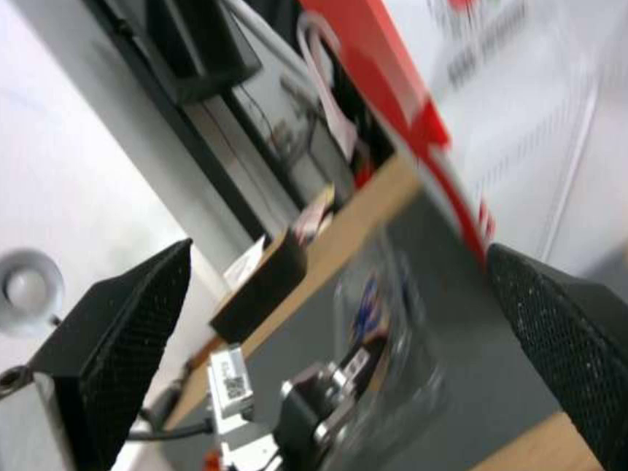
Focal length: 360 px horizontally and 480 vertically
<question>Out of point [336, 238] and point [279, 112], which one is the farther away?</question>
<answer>point [279, 112]</answer>
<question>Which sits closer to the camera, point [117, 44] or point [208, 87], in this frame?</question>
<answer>point [117, 44]</answer>
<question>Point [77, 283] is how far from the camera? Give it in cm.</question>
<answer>92.9 cm</answer>
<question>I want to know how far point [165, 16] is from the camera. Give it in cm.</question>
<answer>90.3 cm</answer>
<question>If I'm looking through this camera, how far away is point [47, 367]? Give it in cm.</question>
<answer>6.6 cm</answer>
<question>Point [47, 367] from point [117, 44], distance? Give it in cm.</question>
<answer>100.0 cm</answer>
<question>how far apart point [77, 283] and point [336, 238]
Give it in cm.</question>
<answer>71.5 cm</answer>
